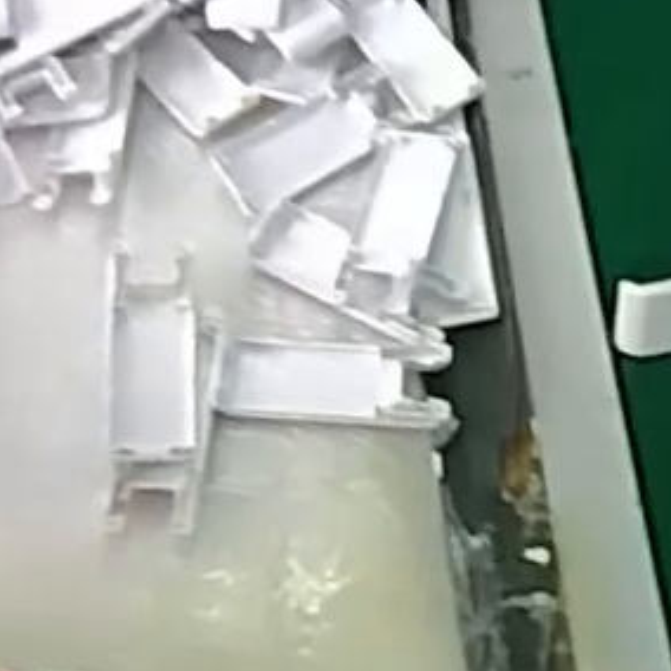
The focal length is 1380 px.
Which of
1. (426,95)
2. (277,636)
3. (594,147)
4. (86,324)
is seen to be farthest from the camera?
(594,147)

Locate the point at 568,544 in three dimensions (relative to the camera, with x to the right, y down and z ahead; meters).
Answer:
(0.100, 0.089, 0.606)

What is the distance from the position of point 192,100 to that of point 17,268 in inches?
4.97

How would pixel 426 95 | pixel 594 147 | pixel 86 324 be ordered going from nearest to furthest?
pixel 86 324
pixel 426 95
pixel 594 147

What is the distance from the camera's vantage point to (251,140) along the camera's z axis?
68.6 centimetres

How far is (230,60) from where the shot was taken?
716 millimetres

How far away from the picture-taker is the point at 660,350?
0.653m

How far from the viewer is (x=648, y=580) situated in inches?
23.71

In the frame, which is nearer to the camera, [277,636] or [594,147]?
[277,636]

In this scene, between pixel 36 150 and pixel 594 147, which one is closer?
pixel 36 150

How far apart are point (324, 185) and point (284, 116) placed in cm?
4.4

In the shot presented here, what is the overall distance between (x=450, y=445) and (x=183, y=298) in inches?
5.41

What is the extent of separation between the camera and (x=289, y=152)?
684mm

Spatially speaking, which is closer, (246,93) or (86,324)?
(86,324)

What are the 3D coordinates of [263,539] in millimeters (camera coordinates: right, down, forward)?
(-30, 85, 591)

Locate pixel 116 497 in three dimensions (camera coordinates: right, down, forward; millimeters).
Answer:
(-93, 68, 596)

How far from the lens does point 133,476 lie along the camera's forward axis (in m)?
0.599

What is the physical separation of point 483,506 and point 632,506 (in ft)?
0.214

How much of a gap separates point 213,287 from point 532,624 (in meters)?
0.209

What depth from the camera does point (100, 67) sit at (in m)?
0.697

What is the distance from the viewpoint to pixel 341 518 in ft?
1.962

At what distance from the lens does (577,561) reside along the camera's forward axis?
60.4cm

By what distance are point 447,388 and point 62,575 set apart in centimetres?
18.4
